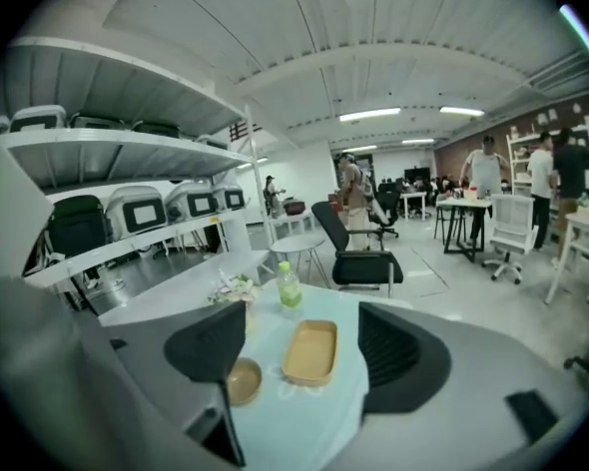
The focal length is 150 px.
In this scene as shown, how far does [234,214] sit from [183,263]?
278.6 cm

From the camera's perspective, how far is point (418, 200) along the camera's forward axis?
3.502 meters

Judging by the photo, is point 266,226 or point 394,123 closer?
point 266,226

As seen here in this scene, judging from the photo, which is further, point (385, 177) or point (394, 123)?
point (385, 177)

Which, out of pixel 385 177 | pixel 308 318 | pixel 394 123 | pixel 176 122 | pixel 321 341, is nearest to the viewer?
pixel 321 341

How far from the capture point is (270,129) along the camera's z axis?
2721 mm

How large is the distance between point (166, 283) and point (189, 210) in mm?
622

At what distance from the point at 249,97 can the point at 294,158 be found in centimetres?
287.6

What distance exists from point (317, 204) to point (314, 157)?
403.2 cm

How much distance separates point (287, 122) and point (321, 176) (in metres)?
2.060

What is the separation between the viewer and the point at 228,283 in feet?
1.356

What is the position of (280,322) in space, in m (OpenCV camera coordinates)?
(-0.049, 0.291, 0.463)

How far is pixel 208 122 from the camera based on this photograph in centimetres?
99.6

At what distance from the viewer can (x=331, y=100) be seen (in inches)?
85.99

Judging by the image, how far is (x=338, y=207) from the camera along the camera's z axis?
4407mm

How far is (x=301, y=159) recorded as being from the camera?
4503 mm

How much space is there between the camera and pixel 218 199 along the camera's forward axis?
102.5cm

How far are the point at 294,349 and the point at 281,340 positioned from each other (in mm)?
73

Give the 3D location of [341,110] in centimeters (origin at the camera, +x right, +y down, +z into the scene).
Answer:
(101.5, -271.5, 256.4)

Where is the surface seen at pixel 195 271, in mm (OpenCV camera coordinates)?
(-817, 305, 1103)

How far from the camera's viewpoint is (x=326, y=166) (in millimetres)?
4421

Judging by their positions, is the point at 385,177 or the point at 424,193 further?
the point at 385,177

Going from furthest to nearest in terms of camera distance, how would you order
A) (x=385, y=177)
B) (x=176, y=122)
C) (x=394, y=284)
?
1. (x=385, y=177)
2. (x=394, y=284)
3. (x=176, y=122)
